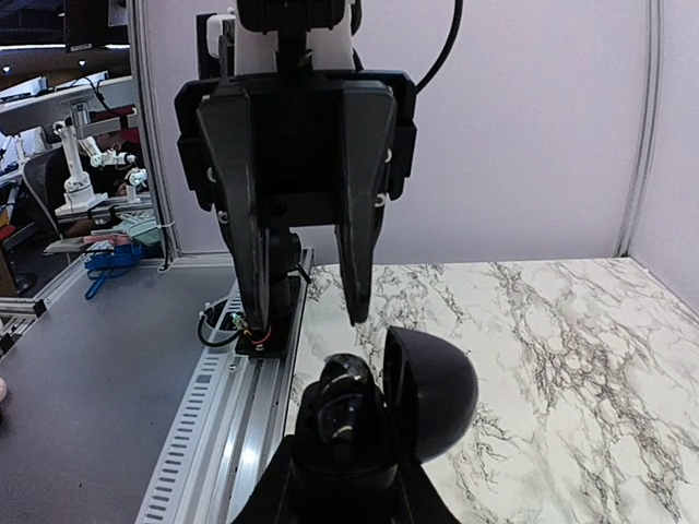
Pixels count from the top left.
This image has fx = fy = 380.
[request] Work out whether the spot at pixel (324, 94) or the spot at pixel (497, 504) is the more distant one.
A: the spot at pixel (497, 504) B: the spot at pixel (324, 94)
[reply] A: the spot at pixel (497, 504)
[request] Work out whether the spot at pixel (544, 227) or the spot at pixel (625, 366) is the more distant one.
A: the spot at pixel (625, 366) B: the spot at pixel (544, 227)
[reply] B: the spot at pixel (544, 227)
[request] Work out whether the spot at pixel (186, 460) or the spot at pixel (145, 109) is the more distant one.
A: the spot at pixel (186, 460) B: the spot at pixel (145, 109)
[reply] B: the spot at pixel (145, 109)
